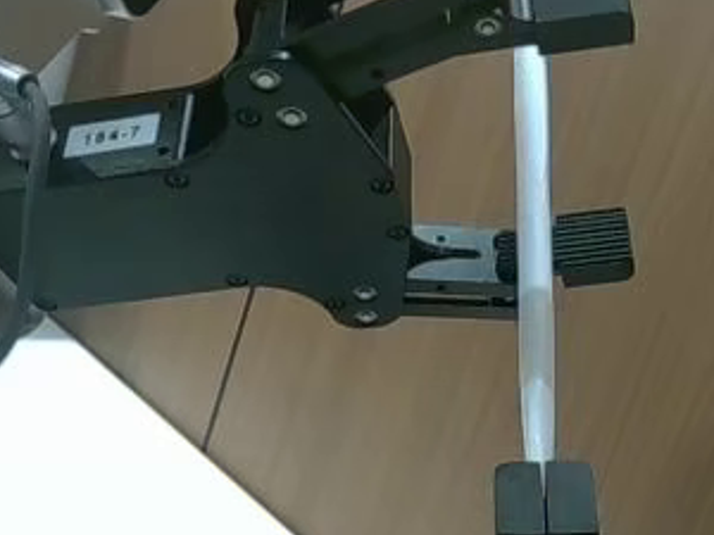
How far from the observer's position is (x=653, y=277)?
1.574 ft

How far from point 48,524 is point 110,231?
43.5 cm

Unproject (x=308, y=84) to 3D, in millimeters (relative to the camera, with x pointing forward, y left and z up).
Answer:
(196, 9, 37)

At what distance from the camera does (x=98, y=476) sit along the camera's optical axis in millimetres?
697

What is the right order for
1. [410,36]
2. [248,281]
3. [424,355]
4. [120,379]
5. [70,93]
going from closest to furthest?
[410,36]
[248,281]
[424,355]
[120,379]
[70,93]

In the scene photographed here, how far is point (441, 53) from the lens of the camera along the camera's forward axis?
19.5cm

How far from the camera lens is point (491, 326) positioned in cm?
55.6

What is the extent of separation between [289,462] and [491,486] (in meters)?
0.193

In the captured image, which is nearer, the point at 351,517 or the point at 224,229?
the point at 224,229

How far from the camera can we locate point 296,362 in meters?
0.693

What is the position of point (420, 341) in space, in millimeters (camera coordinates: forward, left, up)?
(598, -41, -48)

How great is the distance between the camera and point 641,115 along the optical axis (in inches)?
19.74

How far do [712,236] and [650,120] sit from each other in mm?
77

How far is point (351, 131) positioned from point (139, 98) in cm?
5.7

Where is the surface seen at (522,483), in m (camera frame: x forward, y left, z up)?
(0.167, -0.030, -0.040)

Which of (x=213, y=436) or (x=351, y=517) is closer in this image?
(x=351, y=517)

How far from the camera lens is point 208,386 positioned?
0.806 metres

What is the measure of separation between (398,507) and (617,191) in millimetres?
243

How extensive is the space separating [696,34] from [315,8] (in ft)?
1.123

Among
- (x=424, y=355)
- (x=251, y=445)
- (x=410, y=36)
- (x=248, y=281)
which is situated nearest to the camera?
(x=410, y=36)

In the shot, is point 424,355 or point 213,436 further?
point 213,436

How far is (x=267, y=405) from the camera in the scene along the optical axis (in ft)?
2.345

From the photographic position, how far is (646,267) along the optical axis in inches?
19.08
